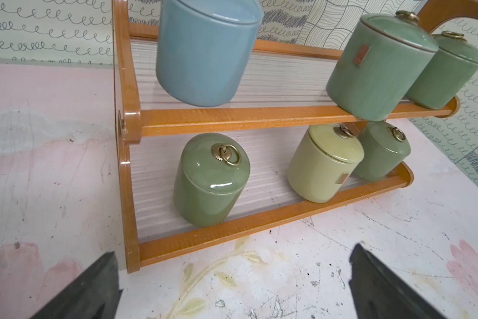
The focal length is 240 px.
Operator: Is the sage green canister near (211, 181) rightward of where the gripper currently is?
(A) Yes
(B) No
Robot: (B)
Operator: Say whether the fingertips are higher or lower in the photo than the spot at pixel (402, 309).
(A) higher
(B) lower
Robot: (A)
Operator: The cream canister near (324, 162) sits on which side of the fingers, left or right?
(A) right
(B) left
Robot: (A)
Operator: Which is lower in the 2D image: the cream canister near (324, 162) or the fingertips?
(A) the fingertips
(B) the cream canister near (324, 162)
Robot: (A)
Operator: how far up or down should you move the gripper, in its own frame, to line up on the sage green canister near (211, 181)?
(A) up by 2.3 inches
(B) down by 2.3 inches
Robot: (B)
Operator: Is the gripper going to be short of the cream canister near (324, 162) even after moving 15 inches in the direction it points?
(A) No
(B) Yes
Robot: (A)
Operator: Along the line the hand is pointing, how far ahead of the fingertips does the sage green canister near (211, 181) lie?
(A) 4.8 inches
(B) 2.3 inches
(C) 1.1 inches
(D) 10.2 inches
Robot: (A)
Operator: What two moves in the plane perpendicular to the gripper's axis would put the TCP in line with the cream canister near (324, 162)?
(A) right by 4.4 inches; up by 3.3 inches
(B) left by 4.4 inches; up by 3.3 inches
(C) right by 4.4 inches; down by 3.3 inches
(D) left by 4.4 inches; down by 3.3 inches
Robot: (C)
